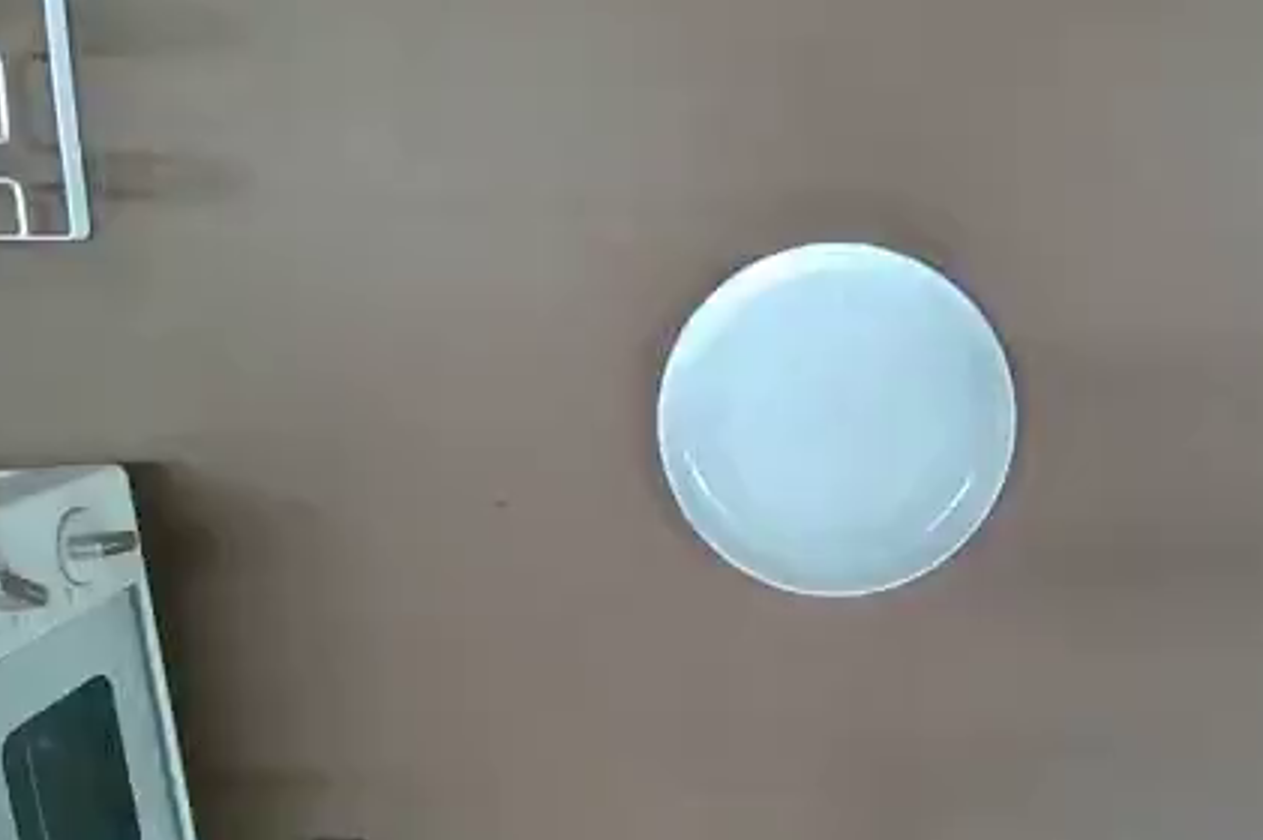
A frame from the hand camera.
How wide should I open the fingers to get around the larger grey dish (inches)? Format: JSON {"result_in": 7.3}
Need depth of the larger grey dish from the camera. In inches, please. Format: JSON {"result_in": 24.0}
